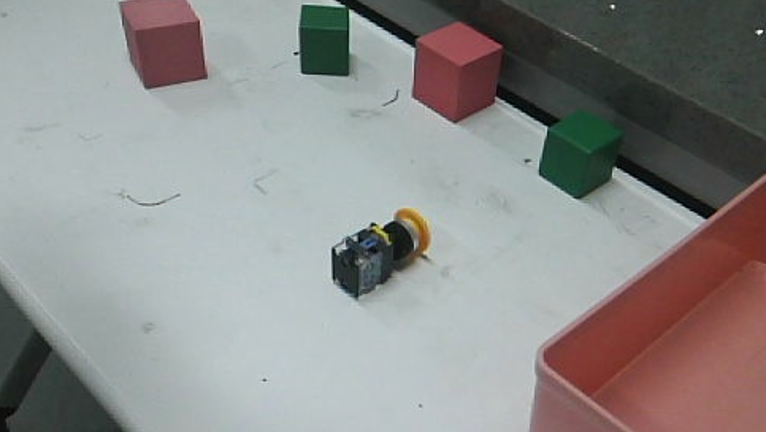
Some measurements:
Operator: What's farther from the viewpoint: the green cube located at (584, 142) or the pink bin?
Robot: The green cube.
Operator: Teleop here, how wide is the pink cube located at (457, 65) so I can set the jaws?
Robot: Approx. 8.0 cm.
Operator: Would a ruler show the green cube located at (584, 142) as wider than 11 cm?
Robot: No.
